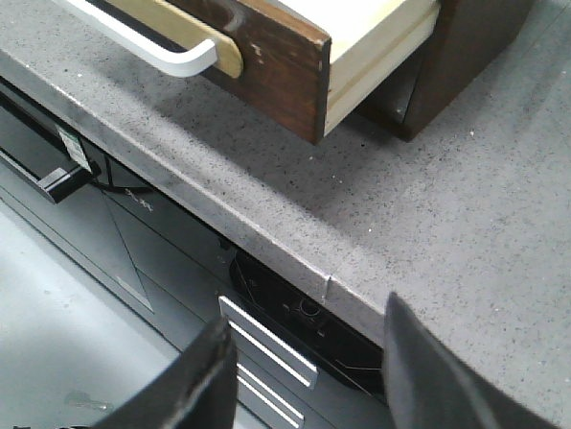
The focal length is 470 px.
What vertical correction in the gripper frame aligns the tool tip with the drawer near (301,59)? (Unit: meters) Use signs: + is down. -0.061
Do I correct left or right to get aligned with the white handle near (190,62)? left
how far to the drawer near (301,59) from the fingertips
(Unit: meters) 0.190
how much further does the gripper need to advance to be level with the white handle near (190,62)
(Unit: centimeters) 20.6
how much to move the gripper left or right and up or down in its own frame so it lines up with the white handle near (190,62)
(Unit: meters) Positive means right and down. [-0.074, -0.059]
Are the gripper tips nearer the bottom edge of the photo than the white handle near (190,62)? yes
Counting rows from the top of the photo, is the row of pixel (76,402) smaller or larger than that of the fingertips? larger
